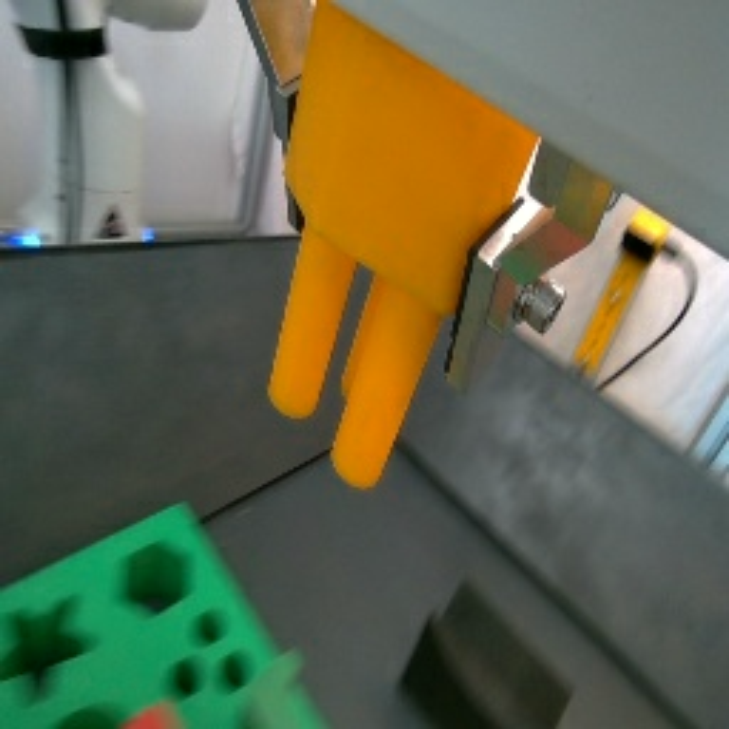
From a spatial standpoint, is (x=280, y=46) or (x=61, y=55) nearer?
(x=280, y=46)

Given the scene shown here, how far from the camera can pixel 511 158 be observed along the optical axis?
0.107 metres

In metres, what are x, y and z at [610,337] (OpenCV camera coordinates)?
(0.359, -0.032, 0.624)

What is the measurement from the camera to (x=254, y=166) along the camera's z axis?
3.399 ft

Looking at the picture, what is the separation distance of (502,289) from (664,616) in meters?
0.542

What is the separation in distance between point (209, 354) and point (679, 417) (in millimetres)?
631

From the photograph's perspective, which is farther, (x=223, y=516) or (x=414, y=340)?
(x=223, y=516)

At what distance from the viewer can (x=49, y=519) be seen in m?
0.349

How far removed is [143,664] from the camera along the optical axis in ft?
0.957

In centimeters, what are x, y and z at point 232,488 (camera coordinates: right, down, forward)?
(-13.0, 9.5, 46.8)

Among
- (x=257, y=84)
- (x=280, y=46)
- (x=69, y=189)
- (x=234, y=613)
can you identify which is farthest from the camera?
(x=257, y=84)

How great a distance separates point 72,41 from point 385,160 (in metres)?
0.510

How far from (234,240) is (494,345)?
1.433 ft

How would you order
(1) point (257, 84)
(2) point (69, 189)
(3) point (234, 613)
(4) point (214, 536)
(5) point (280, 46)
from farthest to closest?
1. (1) point (257, 84)
2. (2) point (69, 189)
3. (4) point (214, 536)
4. (3) point (234, 613)
5. (5) point (280, 46)

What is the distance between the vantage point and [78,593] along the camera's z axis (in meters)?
0.309

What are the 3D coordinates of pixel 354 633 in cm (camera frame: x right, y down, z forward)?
(-0.1, 18.8, 41.7)

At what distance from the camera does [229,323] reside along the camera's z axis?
19.21 inches

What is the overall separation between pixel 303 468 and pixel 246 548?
12.1 cm

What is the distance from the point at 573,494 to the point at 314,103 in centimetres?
55.7

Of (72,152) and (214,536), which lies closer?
(214,536)

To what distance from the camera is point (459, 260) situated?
11.5 centimetres

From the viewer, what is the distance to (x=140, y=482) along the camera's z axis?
402 millimetres

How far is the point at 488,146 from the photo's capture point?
0.338ft
